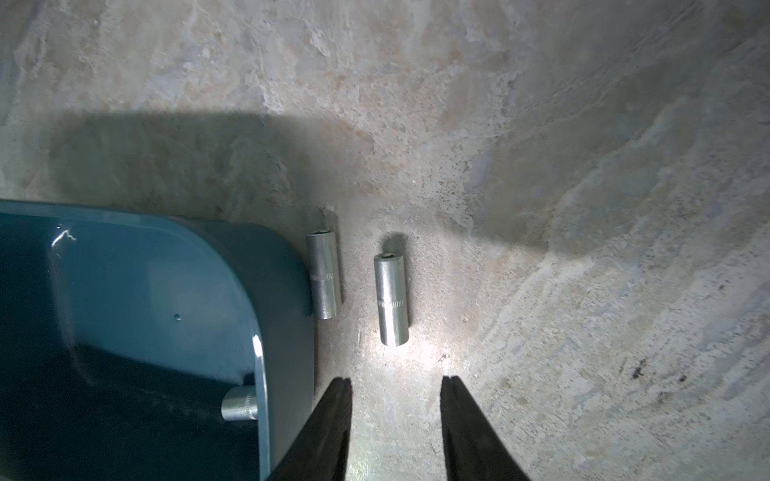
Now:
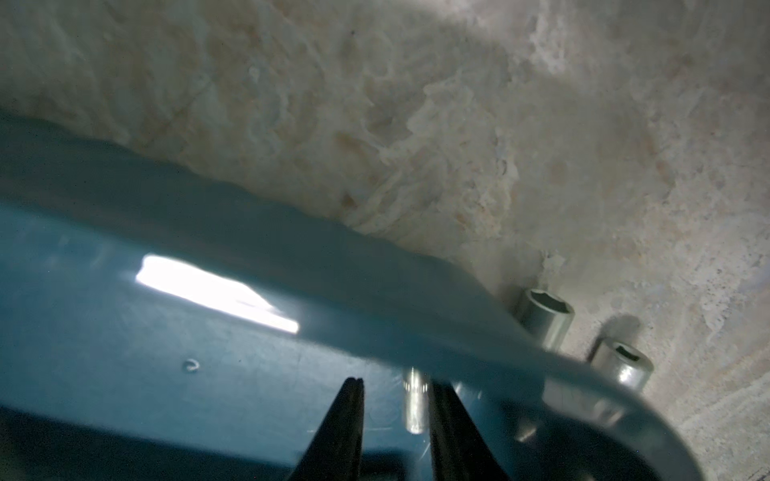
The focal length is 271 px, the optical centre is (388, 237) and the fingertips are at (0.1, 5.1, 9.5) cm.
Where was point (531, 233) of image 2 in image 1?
[308, 197]
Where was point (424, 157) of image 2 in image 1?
[241, 176]
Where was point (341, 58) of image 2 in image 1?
[197, 147]
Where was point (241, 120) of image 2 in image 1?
[171, 188]
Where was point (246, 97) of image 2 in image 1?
[170, 177]
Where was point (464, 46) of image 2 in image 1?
[239, 120]
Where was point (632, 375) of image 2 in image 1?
[388, 268]
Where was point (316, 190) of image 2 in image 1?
[205, 209]
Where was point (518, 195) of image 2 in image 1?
[291, 178]
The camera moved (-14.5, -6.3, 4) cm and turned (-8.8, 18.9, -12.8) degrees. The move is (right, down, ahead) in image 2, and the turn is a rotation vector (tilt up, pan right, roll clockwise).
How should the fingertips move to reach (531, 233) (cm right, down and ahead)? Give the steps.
Same point in image 1: (308, 197)
Lens distortion: small
Without the rotation = (308, 197) rotated by (8.8, -18.9, 12.8) degrees = (209, 110)
Shift in x = 209 - 531 = -322 px
Pixels from centre = 209 - 388 = -179 px
Depth = (focal length · move right - pixels from centre · move ahead) / shift = (271 · (-14.5) - (-179) · 4) / (-322) = (-3929.5 - (-716)) / (-322) = -3213.5 / (-322) = 10.0 cm
Right of the camera = (x - centre x) · depth / focal length = (531 - 388) · 10.0 / 271 = 5.3 cm
Down from the camera = (y - centre y) · depth / focal length = (233 - 237) · 10.0 / 271 = -0.1 cm
Offset = (right, down, depth) - fingertips = (5.3, -0.1, 10.0) - (0.1, 5.1, 9.5) = (5.2, -5.2, 0.5) cm
If I closed now, would that point be between the fingertips? no
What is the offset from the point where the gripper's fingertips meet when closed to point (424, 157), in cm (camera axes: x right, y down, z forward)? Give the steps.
Same point in image 1: (241, 176)
Lens distortion: small
Without the rotation = (241, 176) rotated by (8.8, -18.9, 12.8) degrees = (109, 48)
Shift in x = 109 - 424 = -315 px
Pixels from centre = 109 - 388 = -279 px
Depth = (focal length · move right - pixels from centre · move ahead) / shift = (271 · (-14.5) - (-279) · 4) / (-315) = (-3929.5 - (-1116)) / (-315) = -2813.5 / (-315) = 8.9 cm
Right of the camera = (x - centre x) · depth / focal length = (424 - 388) · 8.9 / 271 = 1.2 cm
Down from the camera = (y - centre y) · depth / focal length = (157 - 237) · 8.9 / 271 = -2.6 cm
Offset = (right, down, depth) - fingertips = (1.2, -2.6, 8.9) - (0.1, 5.1, 9.5) = (1.1, -7.7, -0.6) cm
If I closed now, would that point be between the fingertips? no
